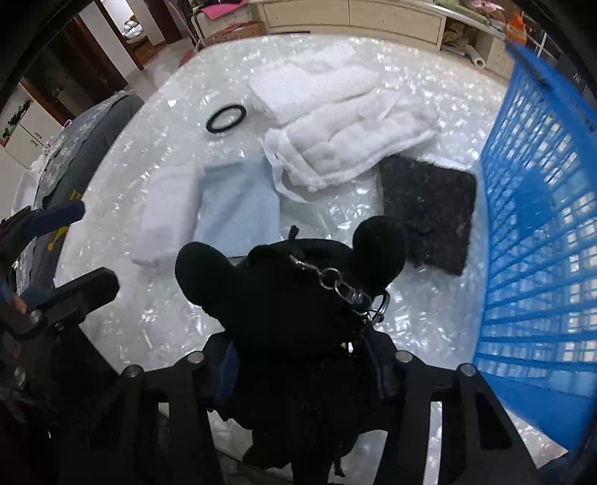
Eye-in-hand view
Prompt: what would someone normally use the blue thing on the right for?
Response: it's normally used for holding or carrying things like laundry.

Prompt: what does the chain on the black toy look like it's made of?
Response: it looks like it's made of shiny metal.

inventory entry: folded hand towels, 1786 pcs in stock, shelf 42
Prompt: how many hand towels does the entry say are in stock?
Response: the entry says there are 1786 pcs in stock.

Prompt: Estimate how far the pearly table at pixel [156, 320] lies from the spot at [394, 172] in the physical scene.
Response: about 231 mm

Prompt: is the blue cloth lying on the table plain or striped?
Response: plain

